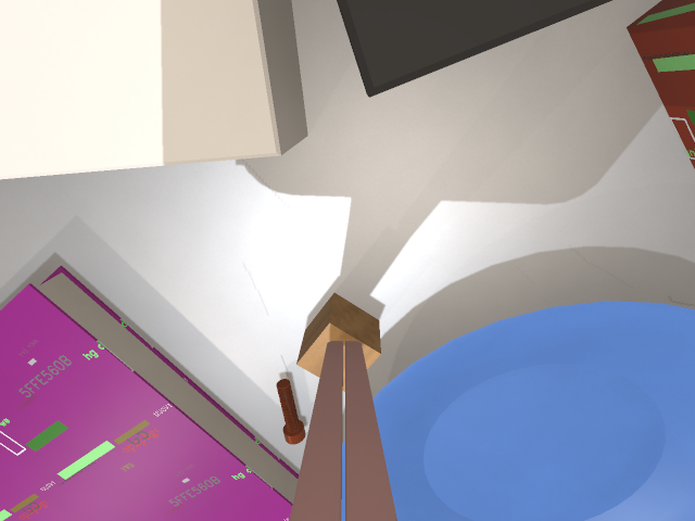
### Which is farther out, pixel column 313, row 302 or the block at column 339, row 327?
pixel column 313, row 302

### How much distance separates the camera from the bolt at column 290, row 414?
about 16.2 cm

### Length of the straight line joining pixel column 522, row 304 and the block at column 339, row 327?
about 7.1 cm

